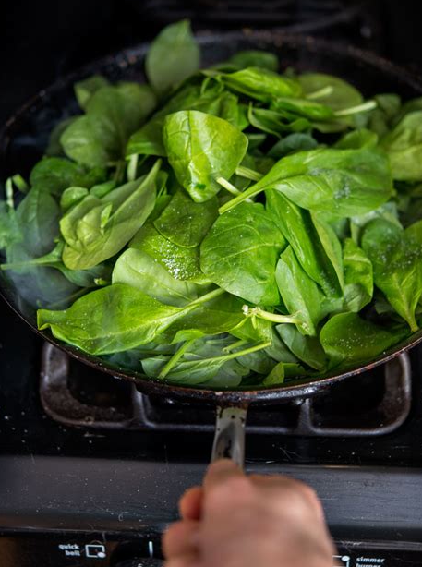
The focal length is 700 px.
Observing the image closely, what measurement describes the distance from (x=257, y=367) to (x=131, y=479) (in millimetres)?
132

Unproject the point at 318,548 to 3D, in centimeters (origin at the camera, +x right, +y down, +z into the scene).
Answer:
(4, 11, 28)

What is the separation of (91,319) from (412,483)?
0.28 meters

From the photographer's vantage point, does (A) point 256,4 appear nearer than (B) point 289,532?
No

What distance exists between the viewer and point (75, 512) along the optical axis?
20.7 inches

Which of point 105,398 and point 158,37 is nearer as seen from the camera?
point 105,398

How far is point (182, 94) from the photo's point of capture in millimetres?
666

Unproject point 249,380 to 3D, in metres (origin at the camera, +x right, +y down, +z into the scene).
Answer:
(0.03, 0.08, 0.57)

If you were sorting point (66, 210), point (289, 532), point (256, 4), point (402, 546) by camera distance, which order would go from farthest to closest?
point (256, 4) > point (66, 210) > point (402, 546) > point (289, 532)

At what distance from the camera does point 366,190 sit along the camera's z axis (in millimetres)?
616

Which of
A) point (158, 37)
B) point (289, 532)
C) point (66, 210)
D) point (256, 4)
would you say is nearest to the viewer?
point (289, 532)

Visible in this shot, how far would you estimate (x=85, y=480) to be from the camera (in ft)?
1.79

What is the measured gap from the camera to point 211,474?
0.33 m

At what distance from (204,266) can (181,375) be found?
0.28ft

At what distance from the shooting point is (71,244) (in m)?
0.60

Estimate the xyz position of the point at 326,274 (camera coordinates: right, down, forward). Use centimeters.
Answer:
(10, -1, 59)

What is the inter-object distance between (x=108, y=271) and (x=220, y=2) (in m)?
0.53

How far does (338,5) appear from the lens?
96 centimetres

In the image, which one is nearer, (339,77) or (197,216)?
(197,216)

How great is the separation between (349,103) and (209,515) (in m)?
0.54

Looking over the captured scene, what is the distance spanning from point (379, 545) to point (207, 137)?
342mm

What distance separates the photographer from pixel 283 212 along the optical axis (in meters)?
0.57

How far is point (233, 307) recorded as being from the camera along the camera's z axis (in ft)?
1.82
